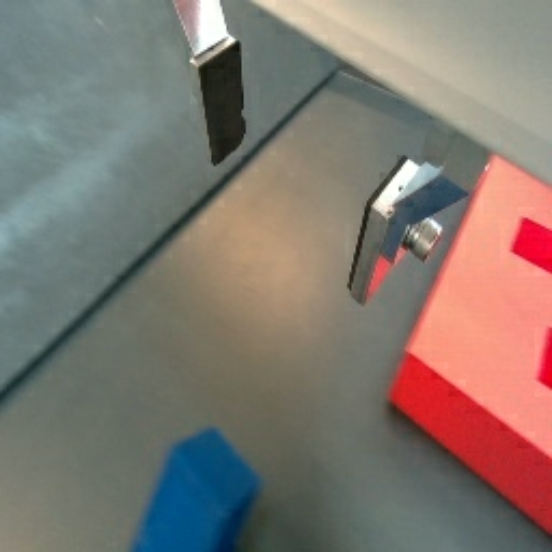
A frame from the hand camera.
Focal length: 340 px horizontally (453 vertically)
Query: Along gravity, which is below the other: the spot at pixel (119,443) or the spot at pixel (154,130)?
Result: The spot at pixel (119,443)
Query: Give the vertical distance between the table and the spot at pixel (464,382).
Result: 0.053 meters
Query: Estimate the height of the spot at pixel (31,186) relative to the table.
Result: 0.062 meters
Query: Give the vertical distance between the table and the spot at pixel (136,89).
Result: 0.071 meters
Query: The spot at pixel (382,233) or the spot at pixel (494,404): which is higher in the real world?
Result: The spot at pixel (382,233)
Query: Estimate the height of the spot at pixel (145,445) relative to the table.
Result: 0.000 meters
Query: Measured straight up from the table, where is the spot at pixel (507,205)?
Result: 0.053 meters
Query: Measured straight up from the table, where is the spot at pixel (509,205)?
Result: 0.053 meters
